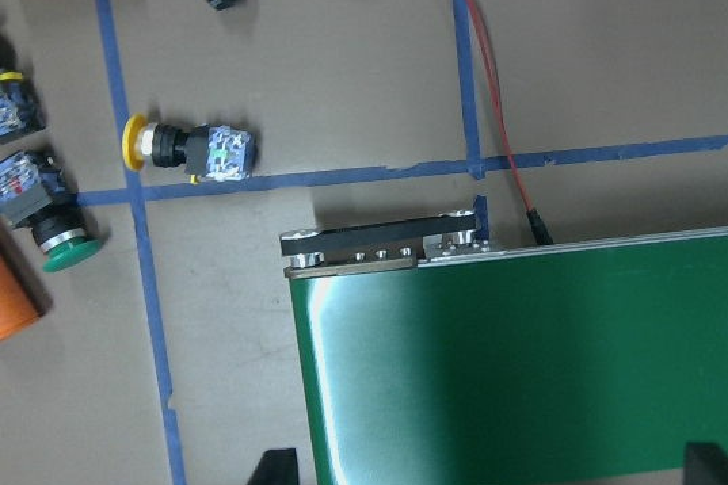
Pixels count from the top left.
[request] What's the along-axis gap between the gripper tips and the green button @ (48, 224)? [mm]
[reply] roughly 290 mm
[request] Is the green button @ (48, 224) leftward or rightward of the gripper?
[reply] left
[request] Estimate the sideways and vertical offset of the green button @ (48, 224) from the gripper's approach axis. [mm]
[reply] 290 mm left, then 34 mm up
